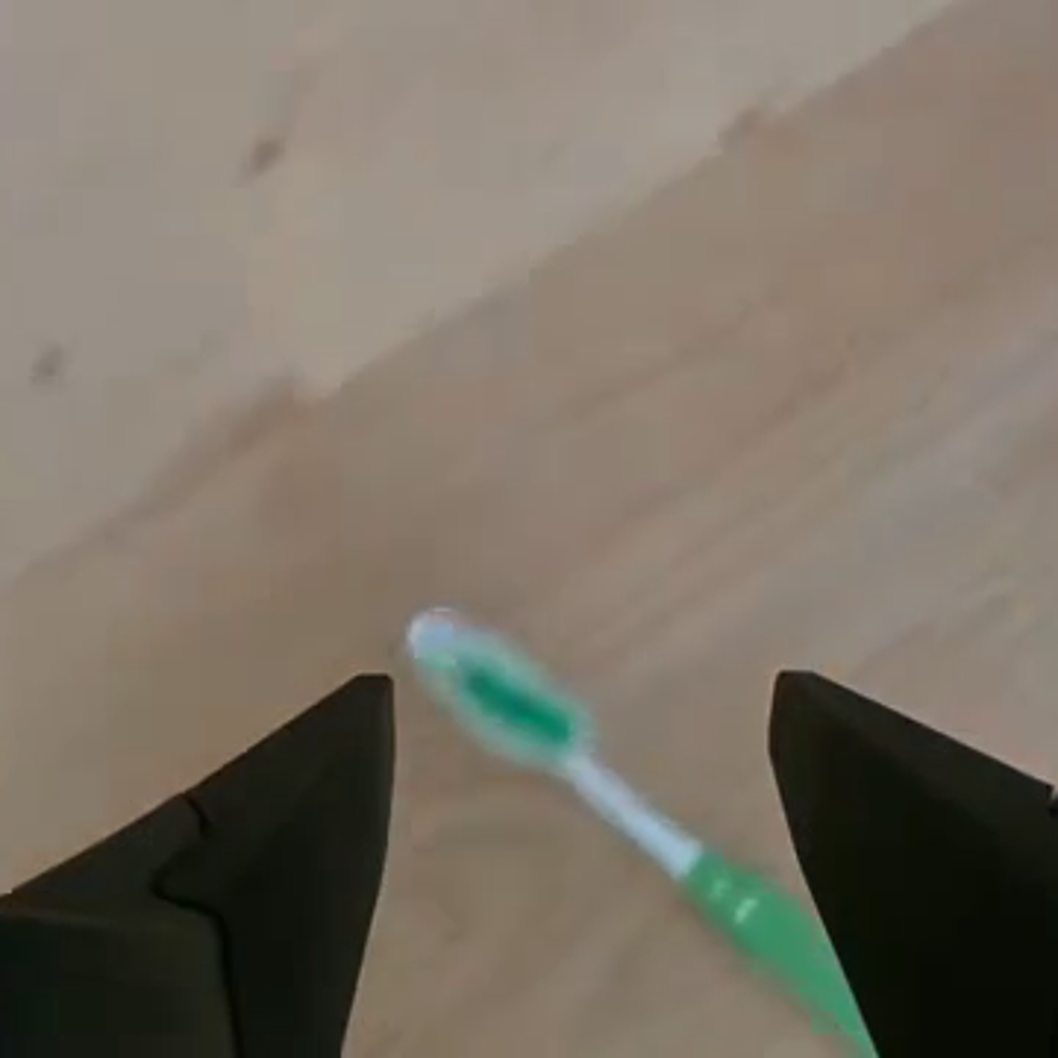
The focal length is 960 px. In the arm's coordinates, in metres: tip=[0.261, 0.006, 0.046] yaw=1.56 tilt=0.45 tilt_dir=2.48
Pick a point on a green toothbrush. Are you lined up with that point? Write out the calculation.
Green toothbrush: at (615, 818)
Going straight down, the gripper lands at: (463, 652)
Error right in the image ≈ 0.027 m
Error up in the image ≈ -0.030 m
Image right, in the arm's axes = (cos(yaw), sin(yaw)) = (cos(1.56), sin(1.56)) = (0.011, 1.000)
Image up, in the arm's axes = (-sin(yaw), cos(yaw)) = (-1.000, 0.011)
Move = error right × image right + error up × image up = 0.027 × (0.011, 1.000) + (-0.030) × (-1.000, 0.011) = (0.030, 0.027) m
Goal = tip + move = (0.261, 0.006) + (0.030, 0.027) = (0.291, 0.033) m
Length of the move = √(0.030² + 0.027²) = 0.040 m
Lined up (within 0.02 m)? 0.040 ≥ 0.02, so no
